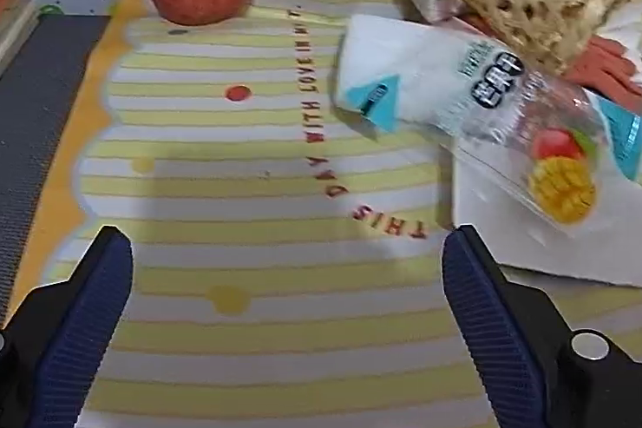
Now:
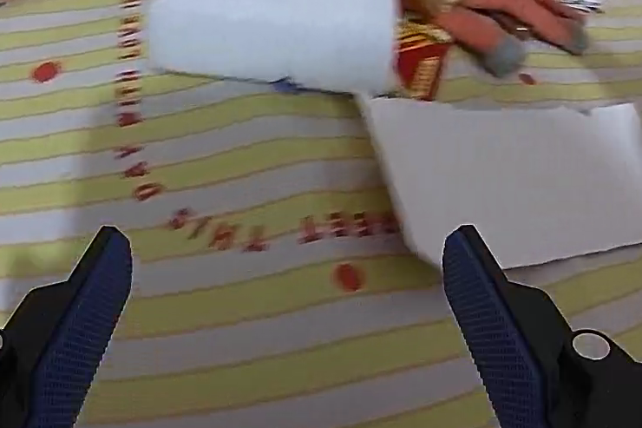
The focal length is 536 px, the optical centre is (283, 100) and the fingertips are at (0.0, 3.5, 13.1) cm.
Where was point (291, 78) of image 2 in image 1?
[437, 122]
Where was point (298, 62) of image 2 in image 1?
[442, 111]
